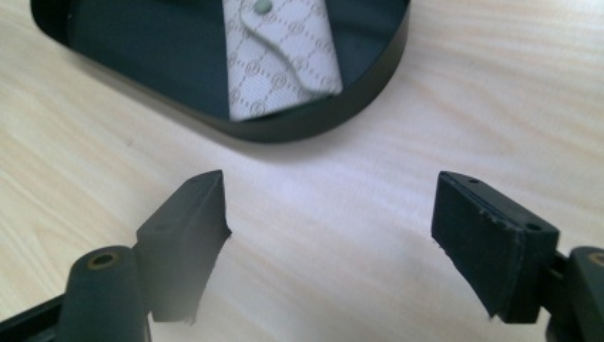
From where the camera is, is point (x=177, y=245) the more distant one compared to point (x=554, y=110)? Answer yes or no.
No.
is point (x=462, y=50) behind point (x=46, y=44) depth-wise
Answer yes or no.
No.
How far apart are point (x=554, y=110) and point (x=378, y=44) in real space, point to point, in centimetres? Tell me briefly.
They're about 9.4 centimetres apart.
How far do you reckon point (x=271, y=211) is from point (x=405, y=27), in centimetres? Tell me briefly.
Straight line: 11.8 centimetres.
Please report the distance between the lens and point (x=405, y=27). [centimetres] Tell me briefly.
Roughly 15.7 centimetres.
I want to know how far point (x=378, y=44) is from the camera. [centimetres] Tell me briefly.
I'd estimate 17.8 centimetres.
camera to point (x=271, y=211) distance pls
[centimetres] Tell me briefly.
It's 16.6 centimetres away.
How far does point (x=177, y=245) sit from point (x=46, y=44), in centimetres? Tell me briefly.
Close to 29.7 centimetres.
